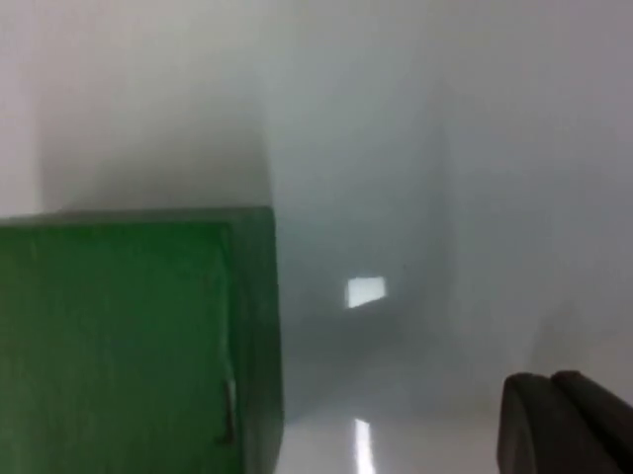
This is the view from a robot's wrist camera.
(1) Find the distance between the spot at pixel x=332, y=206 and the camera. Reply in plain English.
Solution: I'd say 0.132 m.
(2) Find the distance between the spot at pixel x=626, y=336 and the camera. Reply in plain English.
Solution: I'd say 0.128 m.
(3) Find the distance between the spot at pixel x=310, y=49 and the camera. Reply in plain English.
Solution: I'd say 0.130 m.
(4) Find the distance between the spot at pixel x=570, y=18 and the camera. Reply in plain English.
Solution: I'd say 0.124 m.
